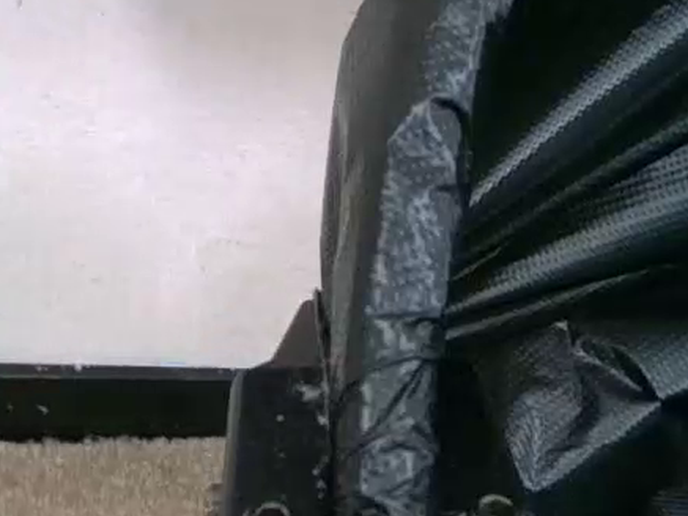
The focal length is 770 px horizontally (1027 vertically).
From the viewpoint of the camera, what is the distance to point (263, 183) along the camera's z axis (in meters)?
0.542

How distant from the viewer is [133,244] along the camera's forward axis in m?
0.536

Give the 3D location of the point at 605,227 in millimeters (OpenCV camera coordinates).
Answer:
(50, -4, 151)

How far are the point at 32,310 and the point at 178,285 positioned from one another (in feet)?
0.350

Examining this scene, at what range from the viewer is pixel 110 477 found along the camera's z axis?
583 millimetres

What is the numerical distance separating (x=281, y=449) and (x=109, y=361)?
49.4cm

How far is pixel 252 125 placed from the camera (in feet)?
1.699

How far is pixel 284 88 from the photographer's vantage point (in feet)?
1.677

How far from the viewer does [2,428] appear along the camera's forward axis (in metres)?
0.572

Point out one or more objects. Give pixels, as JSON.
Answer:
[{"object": "trash bag", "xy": [380, 373]}]

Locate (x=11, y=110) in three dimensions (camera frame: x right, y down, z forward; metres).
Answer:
(-0.208, -0.069, 0.467)

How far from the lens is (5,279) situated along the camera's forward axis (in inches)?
20.54

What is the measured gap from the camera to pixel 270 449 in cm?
11.8
